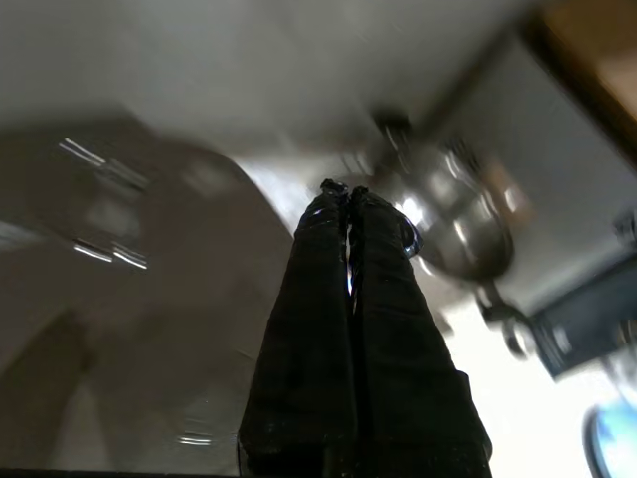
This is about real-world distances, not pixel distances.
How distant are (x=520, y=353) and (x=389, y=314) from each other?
0.76m

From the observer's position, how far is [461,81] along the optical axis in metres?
0.76

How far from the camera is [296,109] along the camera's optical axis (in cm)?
66.3

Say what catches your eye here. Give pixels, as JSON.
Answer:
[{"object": "lid", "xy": [79, 277]}]

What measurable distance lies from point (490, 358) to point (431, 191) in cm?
27.7

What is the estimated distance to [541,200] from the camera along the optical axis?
0.68m

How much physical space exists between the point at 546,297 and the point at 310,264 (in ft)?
2.28

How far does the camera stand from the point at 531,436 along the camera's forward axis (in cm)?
69.2

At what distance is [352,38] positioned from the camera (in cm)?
60.4

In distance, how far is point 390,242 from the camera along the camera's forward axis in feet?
0.38

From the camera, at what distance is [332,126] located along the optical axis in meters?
0.75

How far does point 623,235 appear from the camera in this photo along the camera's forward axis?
1.988 feet

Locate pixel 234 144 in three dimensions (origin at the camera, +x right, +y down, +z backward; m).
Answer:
(-0.120, -0.133, -0.655)

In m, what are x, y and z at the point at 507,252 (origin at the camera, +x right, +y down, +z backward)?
(0.274, 0.019, -0.690)

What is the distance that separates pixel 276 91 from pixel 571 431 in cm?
66.4
